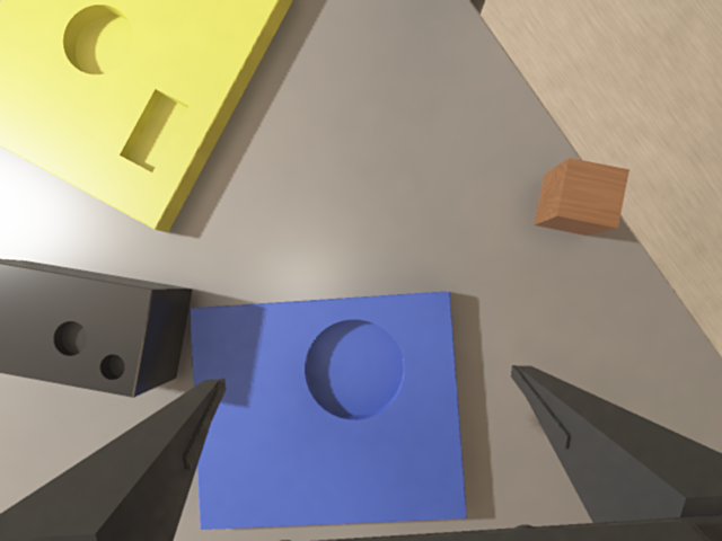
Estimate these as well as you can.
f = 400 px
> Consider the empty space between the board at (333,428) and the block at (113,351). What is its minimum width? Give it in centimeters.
0.4 centimeters
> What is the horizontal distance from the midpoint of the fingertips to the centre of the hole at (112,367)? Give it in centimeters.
10.4 centimeters
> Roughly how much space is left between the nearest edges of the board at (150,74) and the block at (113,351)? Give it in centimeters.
2.5 centimeters
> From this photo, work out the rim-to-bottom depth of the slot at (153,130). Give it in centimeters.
0.6 centimeters
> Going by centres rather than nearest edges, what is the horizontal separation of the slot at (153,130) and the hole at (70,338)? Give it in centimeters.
9.6 centimeters
